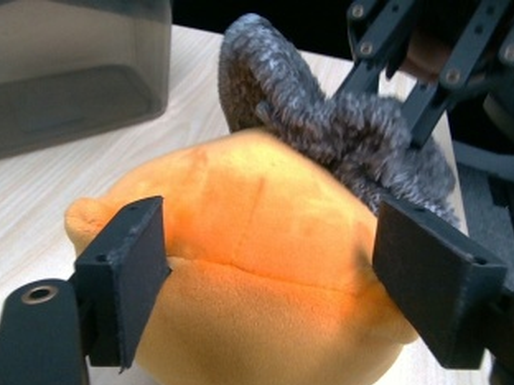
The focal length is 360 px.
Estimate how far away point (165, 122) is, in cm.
31.9
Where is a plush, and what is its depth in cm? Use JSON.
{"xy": [279, 321], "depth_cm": 9.0}
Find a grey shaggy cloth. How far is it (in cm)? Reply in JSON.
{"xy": [346, 129], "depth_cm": 12.7}
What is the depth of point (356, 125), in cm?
12.5
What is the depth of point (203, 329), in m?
0.093
